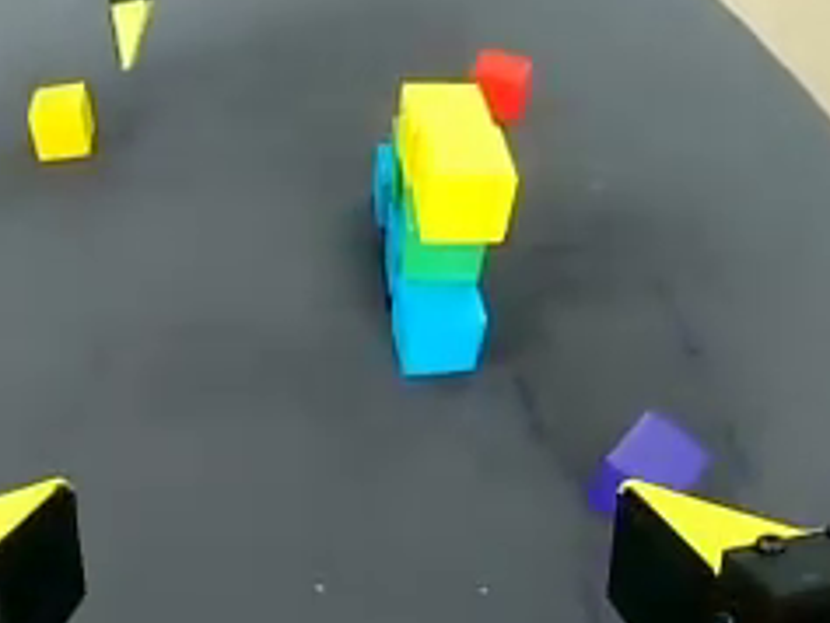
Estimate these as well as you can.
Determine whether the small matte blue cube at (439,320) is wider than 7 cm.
no

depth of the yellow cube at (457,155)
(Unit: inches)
9.9 in

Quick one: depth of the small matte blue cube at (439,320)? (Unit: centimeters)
27.6 cm

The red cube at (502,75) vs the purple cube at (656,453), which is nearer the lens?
the purple cube

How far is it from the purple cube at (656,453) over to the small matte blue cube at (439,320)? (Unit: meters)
0.094 m

